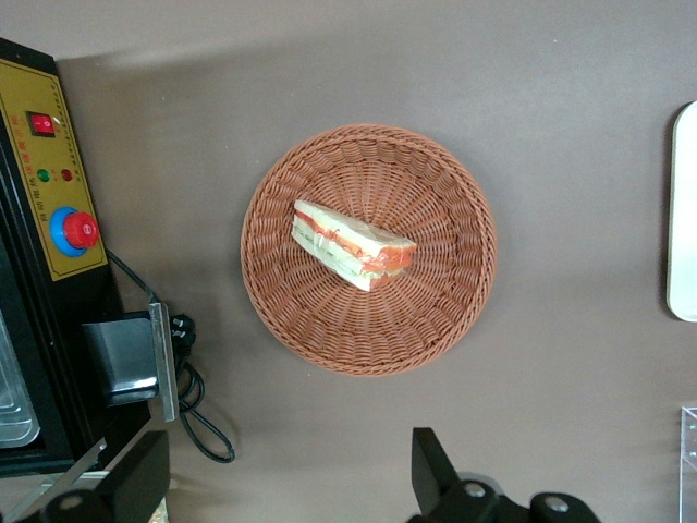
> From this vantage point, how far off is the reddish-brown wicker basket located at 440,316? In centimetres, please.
Around 51.8 centimetres.
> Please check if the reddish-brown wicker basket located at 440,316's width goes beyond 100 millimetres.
Yes
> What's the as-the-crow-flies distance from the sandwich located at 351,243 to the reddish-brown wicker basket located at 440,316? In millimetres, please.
Approximately 167 millimetres.
